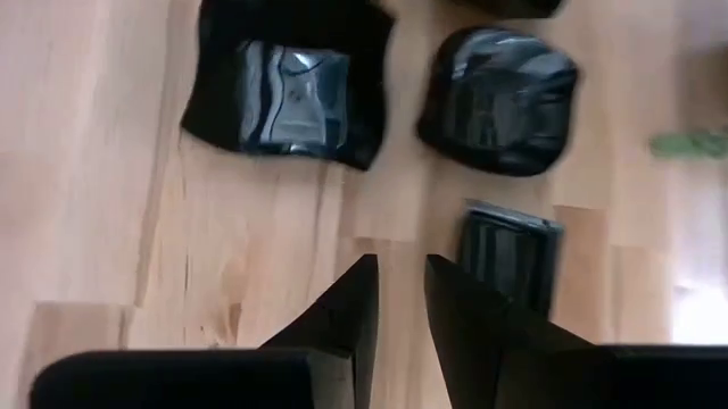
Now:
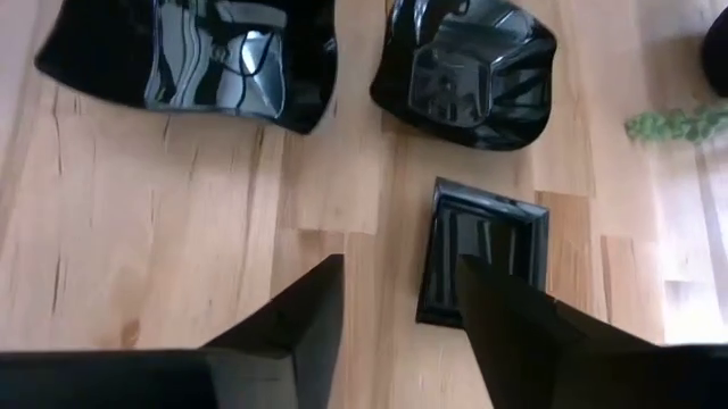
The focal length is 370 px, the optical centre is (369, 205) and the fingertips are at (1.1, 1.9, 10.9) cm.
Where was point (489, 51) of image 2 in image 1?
[517, 90]
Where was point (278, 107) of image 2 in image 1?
[339, 143]
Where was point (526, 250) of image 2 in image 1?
[542, 258]
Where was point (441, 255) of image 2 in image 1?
[467, 260]
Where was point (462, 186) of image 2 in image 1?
[488, 205]
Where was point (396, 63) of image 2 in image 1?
[437, 102]
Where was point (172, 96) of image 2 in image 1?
[260, 135]
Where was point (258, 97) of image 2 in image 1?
[324, 135]
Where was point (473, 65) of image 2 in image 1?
[503, 102]
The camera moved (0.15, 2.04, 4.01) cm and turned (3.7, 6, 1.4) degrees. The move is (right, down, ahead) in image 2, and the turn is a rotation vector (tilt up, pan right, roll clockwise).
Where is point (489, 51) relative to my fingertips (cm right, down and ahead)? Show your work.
In image 1: (517, 90)
Lens distortion: small
Corrected for the turn = (517, 90) rotated by (-3.7, -6, -1.4) degrees = (469, 116)
Disparity in y = 116 − 51 = 65 px
Pixels from centre = 116 − 205 = -89 px
Depth = (focal length × move down − pixels from centre × move ahead) / disparity = (370 × 2.04 − (-89) × 4.01) / 65 = (754.8 − (-356.89)) / 65 = 1111.69 / 65 = 17.1 cm
Right of the camera = (x − centre x) × depth / focal length = (489 − 369) × 17.1 / 370 = 5.5 cm
Down from the camera = (y − centre y) × depth / focal length = (51 − 205) × 17.1 / 370 = -7.1 cm
From the fingertips = (right, down, depth) − fingertips = (5.5, -7.1, 17.1) − (1.1, 1.9, 10.9) = (4.4, -9.0, 6.2) cm
Is that point where the fingertips would close? no
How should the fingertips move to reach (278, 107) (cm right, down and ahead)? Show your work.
In image 1: (339, 143)
Lens distortion: small
Corrected for the turn = (339, 143) rotated by (-3.7, -6, -1.4) degrees = (299, 168)
Disparity in y = 168 − 107 = 61 px
Pixels from centre = 168 − 205 = -37 px
Depth = (focal length × move down − pixels from centre × move ahead) / disparity = (370 × 2.04 − (-37) × 4.01) / 61 = (754.8 − (-148.37)) / 61 = 903.17 / 61 = 14.8 cm
Right of the camera = (x − centre x) × depth / focal length = (278 − 369) × 14.8 / 370 = -3.6 cm
Down from the camera = (y − centre y) × depth / focal length = (107 − 205) × 14.8 / 370 = -3.9 cm
From the fingertips = (right, down, depth) − fingertips = (-3.6, -3.9, 14.8) − (1.1, 1.9, 10.9) = (-4.7, -5.8, 3.9) cm
Is that point where the fingertips would close? no
